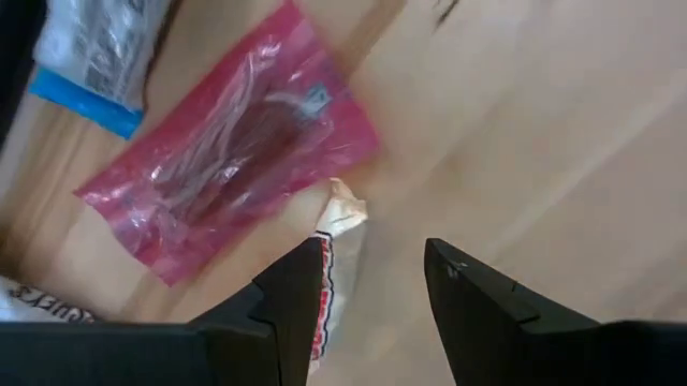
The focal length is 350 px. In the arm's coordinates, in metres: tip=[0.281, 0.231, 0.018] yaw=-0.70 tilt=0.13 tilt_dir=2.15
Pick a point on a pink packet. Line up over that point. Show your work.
Pink packet: at (232, 161)
Where the gripper would land: (380, 224)
Error right in the image ≈ -0.054 m
Error up in the image ≈ 0.025 m
Image right, in the arm's axes = (cos(yaw), sin(yaw)) = (cos(-0.70), sin(-0.70)) = (0.765, -0.644)
Image up, in the arm's axes = (-sin(yaw), cos(yaw)) = (0.644, 0.765)
Move = error right × image right + error up × image up = -0.054 × (0.765, -0.644) + 0.025 × (0.644, 0.765) = (-0.025, 0.054) m
New position = tip + move = (0.281, 0.231) + (-0.025, 0.054) = (0.256, 0.285) m
Length of the move = √((-0.025)² + 0.054²) = 0.060 m
Lined up already (within 0.02 m)? 0.060 ≥ 0.02, so no
